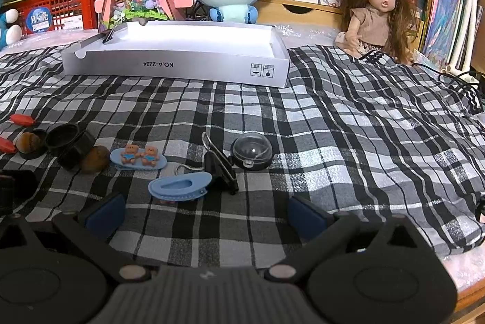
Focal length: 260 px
To tow the doll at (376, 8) further from the centre of the photo, which side of it should the rope be tied to, left or right?

Right

A gripper starting at the camera moves straight at a fixed speed. Which of the blue clip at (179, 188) or the doll takes less time to reach?

The blue clip

In this photo, which edge of the doll faces toward the blue clip: left or right?

Left

If the camera focused exactly on the doll, would the blue clip be blurred because it lies in front of the focus or behind the focus?

In front of the focus

